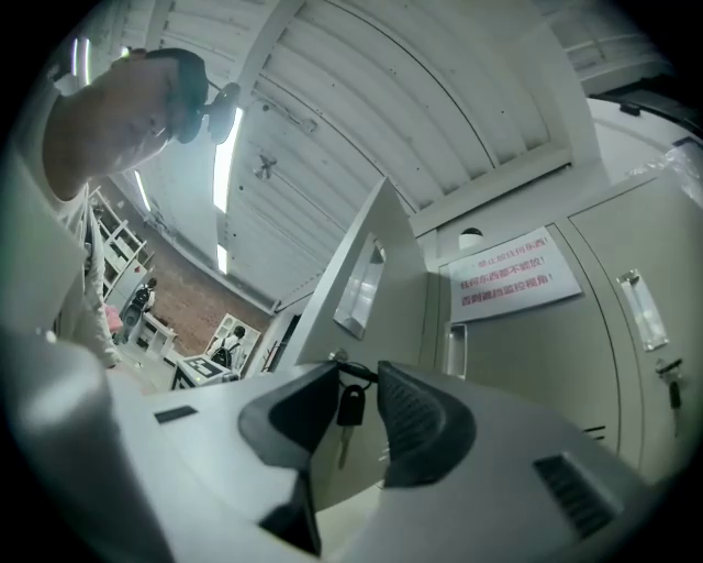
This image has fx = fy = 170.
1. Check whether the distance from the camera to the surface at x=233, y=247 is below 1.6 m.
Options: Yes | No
No
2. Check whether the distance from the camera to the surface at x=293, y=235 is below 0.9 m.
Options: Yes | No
No
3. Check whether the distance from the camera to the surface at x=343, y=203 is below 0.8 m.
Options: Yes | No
No
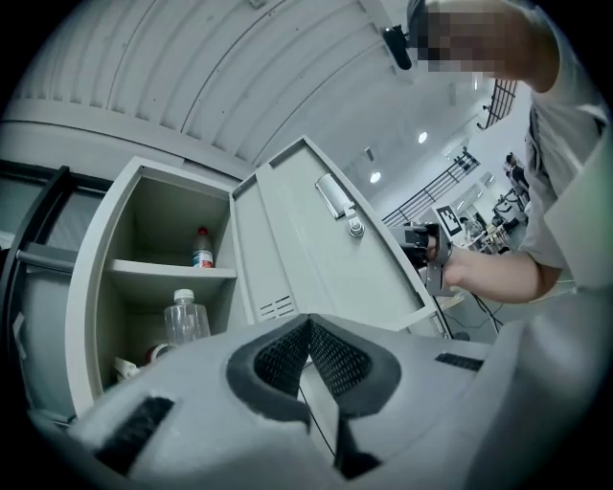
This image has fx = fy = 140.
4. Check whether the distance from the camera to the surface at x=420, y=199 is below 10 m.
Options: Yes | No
Yes
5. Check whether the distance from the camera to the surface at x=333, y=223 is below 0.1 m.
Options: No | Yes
No
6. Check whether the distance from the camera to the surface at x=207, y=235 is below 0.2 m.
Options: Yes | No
No
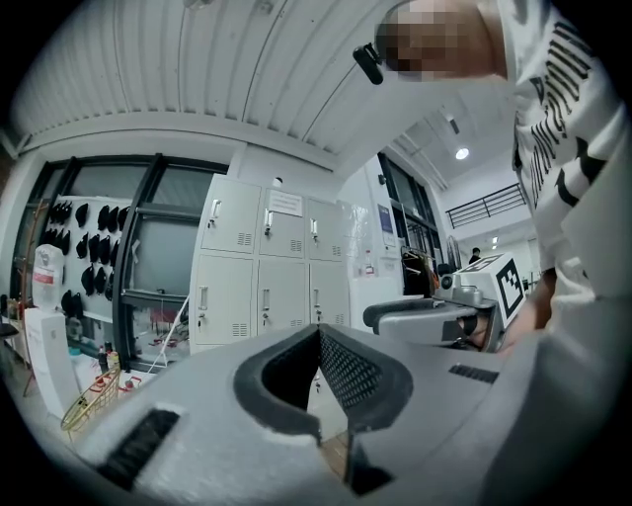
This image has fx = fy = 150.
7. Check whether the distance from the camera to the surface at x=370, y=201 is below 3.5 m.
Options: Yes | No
Yes
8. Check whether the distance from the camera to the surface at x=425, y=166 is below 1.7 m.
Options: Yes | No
No
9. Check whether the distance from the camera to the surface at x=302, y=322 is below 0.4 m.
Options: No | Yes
No
